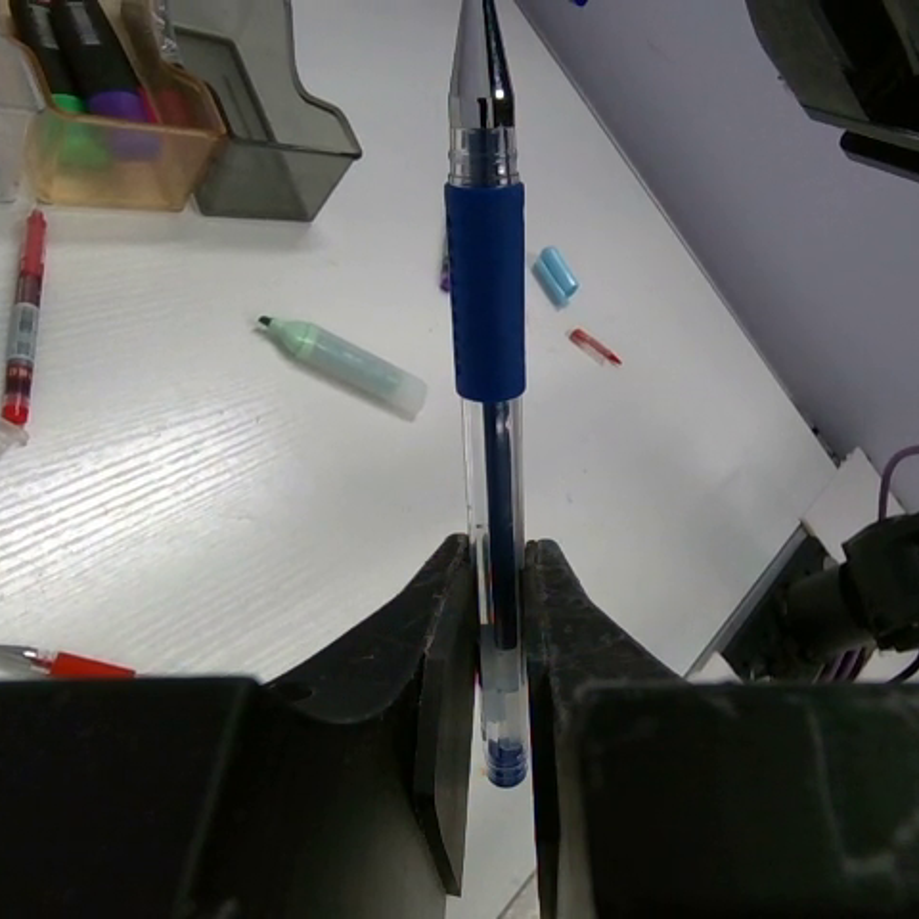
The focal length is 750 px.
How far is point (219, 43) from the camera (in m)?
0.489
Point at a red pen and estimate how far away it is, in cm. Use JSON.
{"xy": [23, 316], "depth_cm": 33.0}
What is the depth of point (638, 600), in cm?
50.4
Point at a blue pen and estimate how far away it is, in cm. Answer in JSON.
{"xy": [487, 288], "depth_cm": 9.8}
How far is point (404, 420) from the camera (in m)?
0.448
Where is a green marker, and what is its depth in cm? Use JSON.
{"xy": [345, 364], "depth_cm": 42.6}
